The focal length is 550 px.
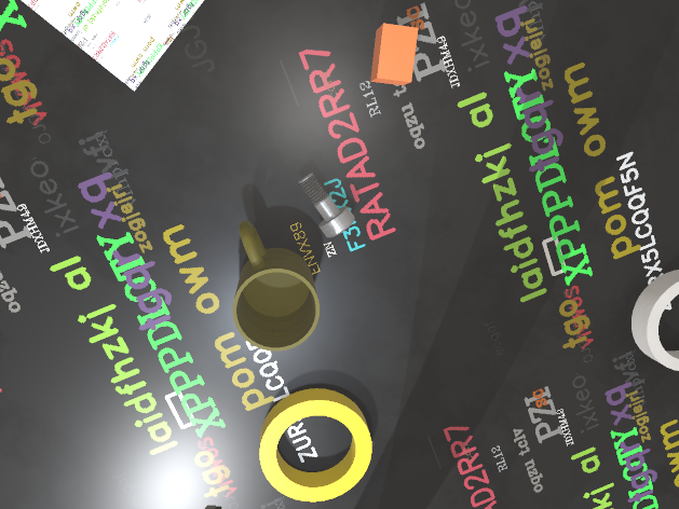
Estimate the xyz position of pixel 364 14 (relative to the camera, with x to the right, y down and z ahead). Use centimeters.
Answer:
(2.1, -20.4, 46.4)

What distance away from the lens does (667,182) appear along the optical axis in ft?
1.73

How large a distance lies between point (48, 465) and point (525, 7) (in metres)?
0.61

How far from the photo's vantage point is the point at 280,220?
49.4cm

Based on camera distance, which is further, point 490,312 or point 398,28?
point 490,312

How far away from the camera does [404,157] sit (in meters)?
0.49

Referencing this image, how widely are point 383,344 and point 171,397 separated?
20.9 centimetres

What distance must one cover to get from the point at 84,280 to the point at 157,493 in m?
0.22

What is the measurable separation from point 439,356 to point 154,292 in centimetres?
27.8

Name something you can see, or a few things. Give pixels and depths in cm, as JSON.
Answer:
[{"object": "block", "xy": [394, 54], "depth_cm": 44.3}, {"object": "bolt", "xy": [327, 208], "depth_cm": 47.3}, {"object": "mug", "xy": [274, 297], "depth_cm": 50.4}]

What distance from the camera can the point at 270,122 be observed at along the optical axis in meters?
0.47

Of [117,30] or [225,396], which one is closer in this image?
[117,30]

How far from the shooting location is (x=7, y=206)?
464mm

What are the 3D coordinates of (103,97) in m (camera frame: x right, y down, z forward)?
(-0.197, -0.131, 0.455)

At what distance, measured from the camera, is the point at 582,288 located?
1.779 ft

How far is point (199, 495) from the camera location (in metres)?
0.54

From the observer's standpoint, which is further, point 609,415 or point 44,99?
point 609,415

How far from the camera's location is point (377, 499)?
22.33 inches
